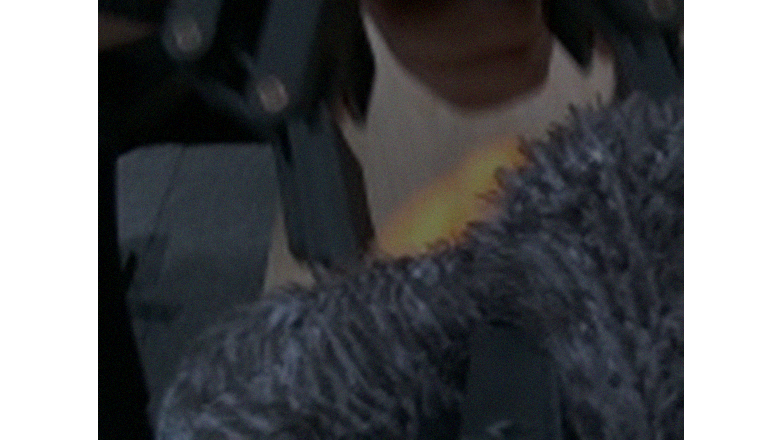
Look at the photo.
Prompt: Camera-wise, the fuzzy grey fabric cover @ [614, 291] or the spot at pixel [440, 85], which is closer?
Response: the fuzzy grey fabric cover @ [614, 291]

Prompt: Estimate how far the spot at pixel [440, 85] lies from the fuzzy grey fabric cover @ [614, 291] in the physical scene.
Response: 16.3 cm

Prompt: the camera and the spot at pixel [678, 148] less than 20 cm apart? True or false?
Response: true

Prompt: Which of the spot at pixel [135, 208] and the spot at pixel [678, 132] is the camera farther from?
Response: the spot at pixel [135, 208]

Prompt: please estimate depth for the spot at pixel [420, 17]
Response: 21.9 cm

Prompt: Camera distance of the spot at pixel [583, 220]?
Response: 8.3 cm

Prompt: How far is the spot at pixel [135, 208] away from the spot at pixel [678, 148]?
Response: 169.4 cm

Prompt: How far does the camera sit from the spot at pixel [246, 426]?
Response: 8.6 cm

